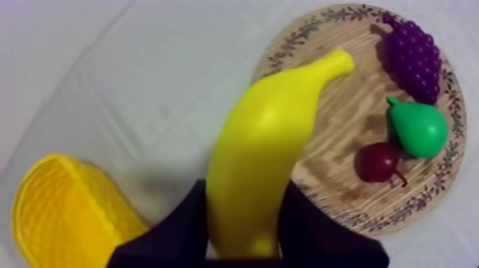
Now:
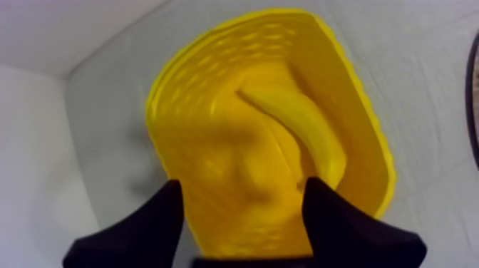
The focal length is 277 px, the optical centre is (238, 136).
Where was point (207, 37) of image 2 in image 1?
[19, 194]
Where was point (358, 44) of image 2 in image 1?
[139, 145]
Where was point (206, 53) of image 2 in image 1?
[28, 199]
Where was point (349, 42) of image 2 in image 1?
[132, 145]
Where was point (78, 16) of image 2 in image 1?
out of view
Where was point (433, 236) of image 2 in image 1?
out of view
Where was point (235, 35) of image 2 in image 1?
[36, 184]
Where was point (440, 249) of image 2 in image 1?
out of view
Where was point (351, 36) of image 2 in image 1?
[132, 140]
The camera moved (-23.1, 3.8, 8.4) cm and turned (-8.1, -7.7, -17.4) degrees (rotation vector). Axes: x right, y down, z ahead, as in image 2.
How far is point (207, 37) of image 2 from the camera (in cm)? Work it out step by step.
In image 1: (19, 194)
Lens distortion: too large to triangulate
Depth ≈ 23.1 cm
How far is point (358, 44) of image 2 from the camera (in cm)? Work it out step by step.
In image 1: (139, 145)
Lens distortion: too large to triangulate
Depth ≈ 30.7 cm
